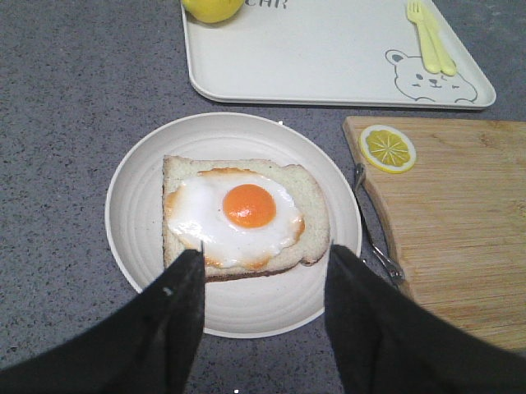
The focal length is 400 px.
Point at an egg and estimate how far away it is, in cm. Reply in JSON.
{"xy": [236, 213], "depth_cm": 31.1}
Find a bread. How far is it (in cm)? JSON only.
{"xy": [300, 184], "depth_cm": 34.8}
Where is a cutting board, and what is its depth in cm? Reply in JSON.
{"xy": [452, 213], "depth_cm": 37.3}
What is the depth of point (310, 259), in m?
0.314
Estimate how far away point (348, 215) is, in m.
0.341
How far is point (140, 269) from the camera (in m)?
0.285
